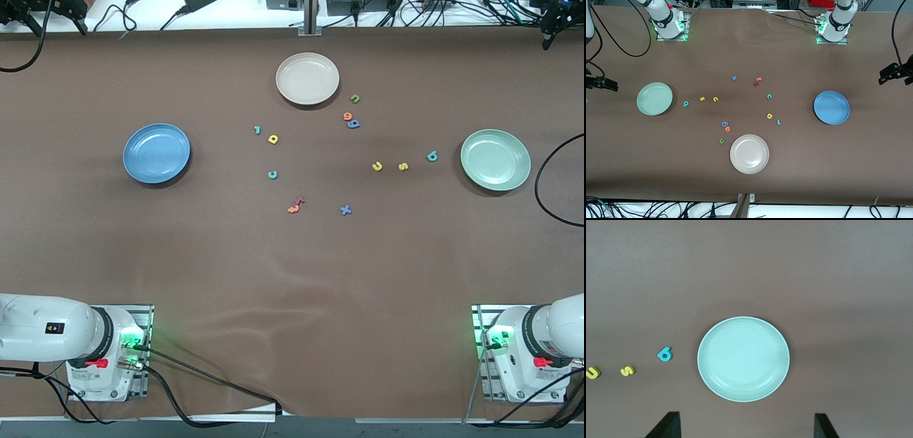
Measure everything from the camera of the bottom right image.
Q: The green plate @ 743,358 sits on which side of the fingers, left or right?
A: left
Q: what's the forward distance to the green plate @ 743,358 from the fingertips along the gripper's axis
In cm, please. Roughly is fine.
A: 35 cm
